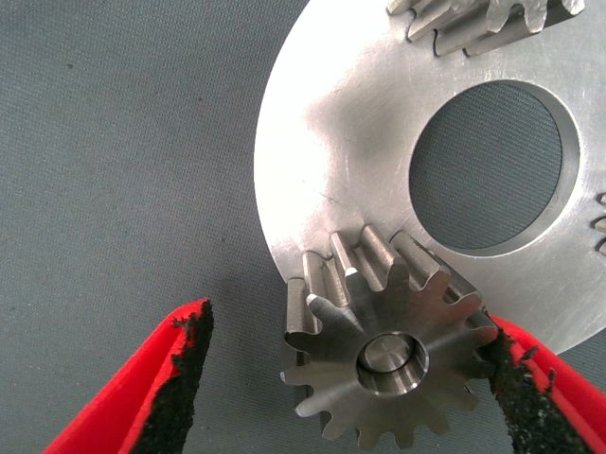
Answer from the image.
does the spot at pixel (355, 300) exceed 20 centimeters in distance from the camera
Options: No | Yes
No
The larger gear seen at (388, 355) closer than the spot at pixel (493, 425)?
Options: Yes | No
Yes
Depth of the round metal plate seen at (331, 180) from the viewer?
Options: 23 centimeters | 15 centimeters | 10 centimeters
10 centimeters
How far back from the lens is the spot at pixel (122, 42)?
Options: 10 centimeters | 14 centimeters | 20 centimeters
10 centimeters
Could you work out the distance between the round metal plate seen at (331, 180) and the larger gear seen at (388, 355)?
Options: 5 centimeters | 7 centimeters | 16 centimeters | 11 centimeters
5 centimeters
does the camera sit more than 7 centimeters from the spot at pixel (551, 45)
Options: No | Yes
Yes
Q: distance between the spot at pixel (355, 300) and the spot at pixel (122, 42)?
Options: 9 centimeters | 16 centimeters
9 centimeters
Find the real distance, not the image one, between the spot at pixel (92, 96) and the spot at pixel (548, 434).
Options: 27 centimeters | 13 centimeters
13 centimeters
